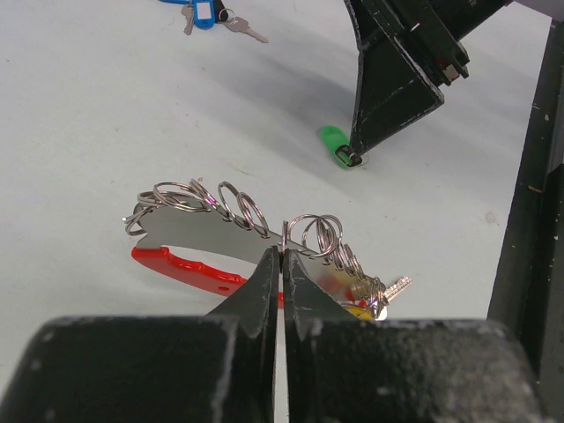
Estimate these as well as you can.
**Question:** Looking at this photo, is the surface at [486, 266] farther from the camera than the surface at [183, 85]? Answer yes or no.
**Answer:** no

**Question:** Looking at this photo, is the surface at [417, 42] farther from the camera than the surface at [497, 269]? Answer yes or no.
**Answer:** no

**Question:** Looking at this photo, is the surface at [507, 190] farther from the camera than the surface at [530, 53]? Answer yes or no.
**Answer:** no

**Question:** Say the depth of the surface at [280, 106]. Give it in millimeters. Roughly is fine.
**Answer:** 337 millimetres

